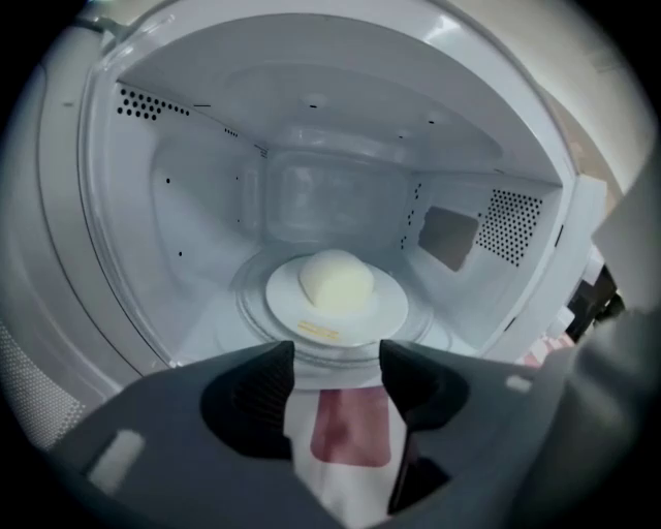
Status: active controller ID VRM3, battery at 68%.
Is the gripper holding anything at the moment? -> No, the gripper's jaws are open and there is nothing between them.
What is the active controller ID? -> The active controller ID is VRM3.
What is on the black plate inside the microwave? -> The plate is actually white, and a smooth, rounded, whitish item sits on it.
How far from the spot at pixel column 360, row 400 is the dish located at column 384, row 308, in cm? No need to be exact. Spell it out. -> ten centimetres
Okay, the spot at pixel column 360, row 400 versus the dish located at column 384, row 308: which one's closer to the camera? -> the spot at pixel column 360, row 400
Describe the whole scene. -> A gripper with dark jaws faces the open interior of a white microwave. Inside, a plate with a pale, dome-shaped item rests on a clear turntable. Part of a red-and-white patterned surface shows below, between the jaws.
